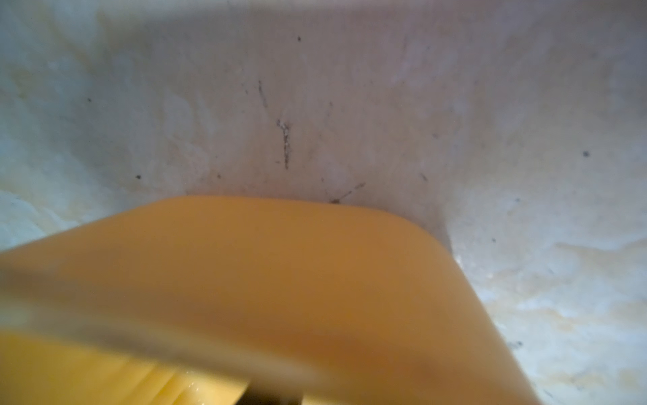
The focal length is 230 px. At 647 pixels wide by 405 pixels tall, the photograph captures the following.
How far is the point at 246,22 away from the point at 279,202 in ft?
0.184

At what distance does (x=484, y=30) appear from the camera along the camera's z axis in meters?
0.062

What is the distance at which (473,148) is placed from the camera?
7.2cm

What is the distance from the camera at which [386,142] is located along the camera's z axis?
7.6 cm

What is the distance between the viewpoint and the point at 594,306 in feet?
0.268

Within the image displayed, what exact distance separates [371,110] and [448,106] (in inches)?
0.92

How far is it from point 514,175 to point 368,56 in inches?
2.28

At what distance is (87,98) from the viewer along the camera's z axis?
0.092 meters

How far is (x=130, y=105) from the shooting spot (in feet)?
0.292

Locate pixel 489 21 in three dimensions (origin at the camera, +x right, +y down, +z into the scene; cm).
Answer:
(4.4, -4.5, 6.2)

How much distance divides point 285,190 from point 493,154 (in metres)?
0.071

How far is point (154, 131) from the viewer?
91mm

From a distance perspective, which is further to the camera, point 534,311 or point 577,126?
point 534,311

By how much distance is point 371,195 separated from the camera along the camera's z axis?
0.271ft

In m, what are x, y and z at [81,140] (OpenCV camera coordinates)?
(-0.108, -0.024, 0.099)

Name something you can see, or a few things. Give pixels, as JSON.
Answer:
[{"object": "blurred tray wall", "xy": [280, 280]}]
